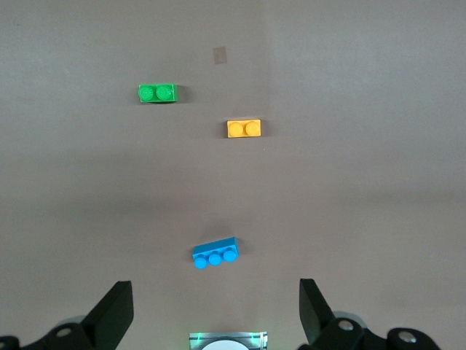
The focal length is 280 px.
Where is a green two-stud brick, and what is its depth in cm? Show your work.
Location: (161, 92)
Opposite edges: (138, 93), (177, 93)
Span in pixels = 177 − 138 = 39 px
Actual span ≈ 6.8 cm
Depth = focal length × actual span ÷ span in pixels = 280 × 6.8 ÷ 39 = 48.8 cm
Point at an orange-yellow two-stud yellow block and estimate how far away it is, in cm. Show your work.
Location: (238, 127)
Opposite edges: (228, 129), (260, 127)
Span in pixels = √((260 − 228)² + (129 − 127)²) = 32 px
Actual span ≈ 6.0 cm
Depth = focal length × actual span ÷ span in pixels = 280 × 6.0 ÷ 32 = 52.5 cm
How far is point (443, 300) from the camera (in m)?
0.687
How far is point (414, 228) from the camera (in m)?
0.636
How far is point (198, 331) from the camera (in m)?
0.696
